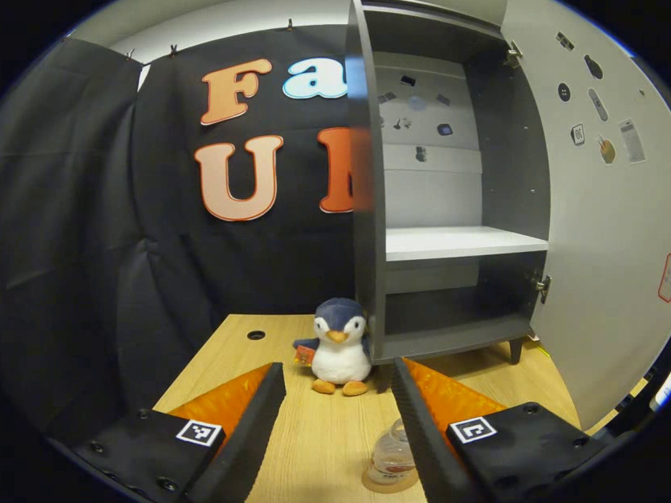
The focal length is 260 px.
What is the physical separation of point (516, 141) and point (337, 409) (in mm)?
756

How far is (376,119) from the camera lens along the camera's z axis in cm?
31.4

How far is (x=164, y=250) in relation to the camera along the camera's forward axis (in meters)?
0.791

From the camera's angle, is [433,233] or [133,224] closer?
[433,233]

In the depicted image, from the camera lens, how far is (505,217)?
52.8cm

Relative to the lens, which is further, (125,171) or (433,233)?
(125,171)

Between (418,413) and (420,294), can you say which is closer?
(418,413)

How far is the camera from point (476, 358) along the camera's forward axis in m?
0.504

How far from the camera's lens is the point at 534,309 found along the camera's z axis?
39.9 cm

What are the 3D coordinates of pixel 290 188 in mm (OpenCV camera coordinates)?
(-143, -224, 779)

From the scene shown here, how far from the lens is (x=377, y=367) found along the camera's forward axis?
0.521 m

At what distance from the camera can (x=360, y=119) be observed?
42.1 centimetres

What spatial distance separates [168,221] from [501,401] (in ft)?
3.730

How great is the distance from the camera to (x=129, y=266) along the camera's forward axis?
26.23 inches

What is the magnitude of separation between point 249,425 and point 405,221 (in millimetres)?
630

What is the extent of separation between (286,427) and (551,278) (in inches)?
22.72

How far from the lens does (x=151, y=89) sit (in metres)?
0.608

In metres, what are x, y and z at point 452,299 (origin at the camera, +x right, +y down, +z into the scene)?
(0.289, 0.135, 0.579)

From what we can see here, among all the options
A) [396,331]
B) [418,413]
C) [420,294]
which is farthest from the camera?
[420,294]

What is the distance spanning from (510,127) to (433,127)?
221mm

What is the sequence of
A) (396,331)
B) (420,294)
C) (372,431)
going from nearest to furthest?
(372,431)
(396,331)
(420,294)

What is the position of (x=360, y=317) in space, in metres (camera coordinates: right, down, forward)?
(0.047, 0.138, 0.456)

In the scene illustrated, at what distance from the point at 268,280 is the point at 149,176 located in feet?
2.031
